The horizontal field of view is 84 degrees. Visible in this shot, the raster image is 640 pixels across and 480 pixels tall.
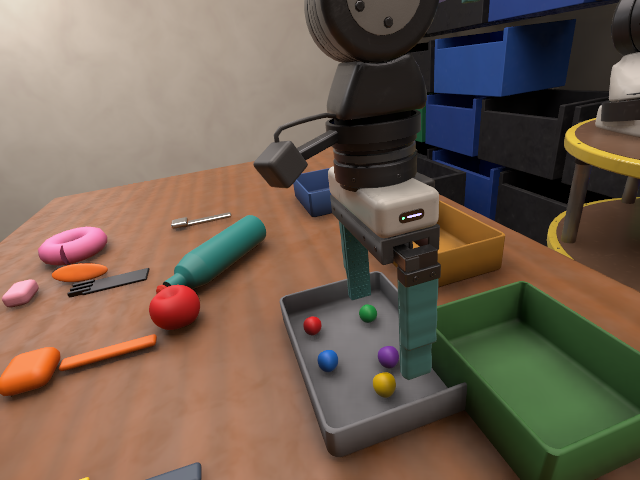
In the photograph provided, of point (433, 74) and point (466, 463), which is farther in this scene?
point (433, 74)

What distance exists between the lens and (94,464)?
1.026 feet

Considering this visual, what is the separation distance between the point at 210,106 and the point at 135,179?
93.7cm

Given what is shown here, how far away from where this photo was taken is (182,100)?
305.5 cm

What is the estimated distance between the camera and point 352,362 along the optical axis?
0.377 meters

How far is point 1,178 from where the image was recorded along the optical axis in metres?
2.901

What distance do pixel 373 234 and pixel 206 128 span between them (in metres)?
3.282

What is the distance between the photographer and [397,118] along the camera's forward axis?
0.792 ft

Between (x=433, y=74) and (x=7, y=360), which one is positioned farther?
(x=433, y=74)

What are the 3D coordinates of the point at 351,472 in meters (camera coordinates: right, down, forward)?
(0.025, 0.183, 0.281)

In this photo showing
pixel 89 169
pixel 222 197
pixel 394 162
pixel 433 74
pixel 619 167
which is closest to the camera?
pixel 394 162

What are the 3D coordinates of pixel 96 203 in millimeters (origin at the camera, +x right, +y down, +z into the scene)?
(-657, -107, 1048)

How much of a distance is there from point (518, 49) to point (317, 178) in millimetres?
1728

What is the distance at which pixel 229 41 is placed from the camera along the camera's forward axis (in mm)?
2984

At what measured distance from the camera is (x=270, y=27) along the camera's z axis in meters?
3.030

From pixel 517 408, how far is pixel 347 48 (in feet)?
1.040

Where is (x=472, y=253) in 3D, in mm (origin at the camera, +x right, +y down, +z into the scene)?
(203, 18, 473)

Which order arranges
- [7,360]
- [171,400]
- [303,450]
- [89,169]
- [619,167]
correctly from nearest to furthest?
[303,450] → [171,400] → [7,360] → [619,167] → [89,169]

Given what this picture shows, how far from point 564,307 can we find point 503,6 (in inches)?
82.71

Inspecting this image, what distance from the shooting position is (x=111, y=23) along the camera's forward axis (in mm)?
2715

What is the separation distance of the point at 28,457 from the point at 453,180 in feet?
6.941

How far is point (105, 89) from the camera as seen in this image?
9.407ft

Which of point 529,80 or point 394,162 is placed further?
point 529,80
